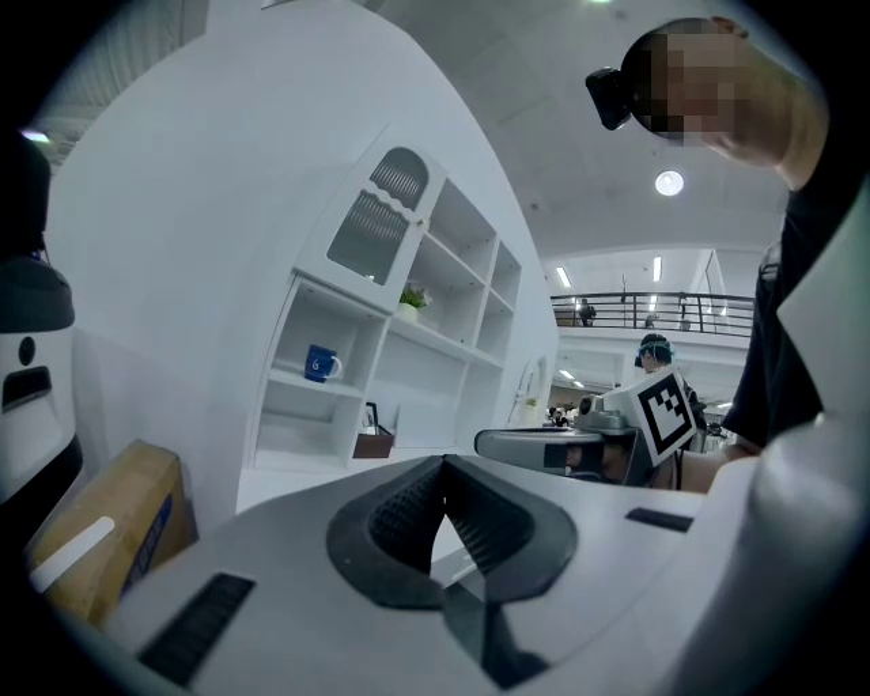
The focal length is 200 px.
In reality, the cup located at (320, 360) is 9.1 cm wide.
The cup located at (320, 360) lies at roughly 49.5 cm from the camera.
